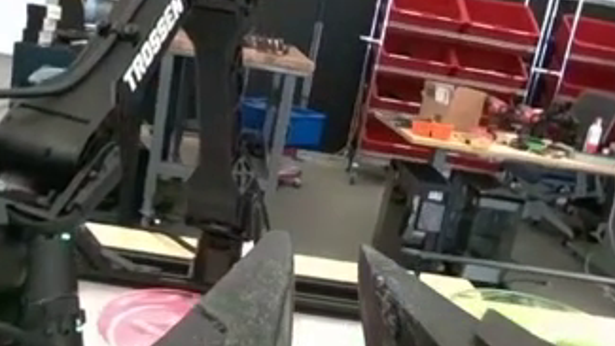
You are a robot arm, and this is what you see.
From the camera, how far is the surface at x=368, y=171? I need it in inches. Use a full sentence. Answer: The camera is separated from the surface at x=368, y=171 by 179.3 inches.
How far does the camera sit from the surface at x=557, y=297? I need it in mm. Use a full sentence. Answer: From the lens, the surface at x=557, y=297 is about 3024 millimetres away.
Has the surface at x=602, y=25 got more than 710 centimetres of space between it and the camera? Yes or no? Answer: No.
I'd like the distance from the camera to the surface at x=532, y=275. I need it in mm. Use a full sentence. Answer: Relative to the camera, the surface at x=532, y=275 sits at a depth of 3213 millimetres.
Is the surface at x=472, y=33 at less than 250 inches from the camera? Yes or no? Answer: Yes.
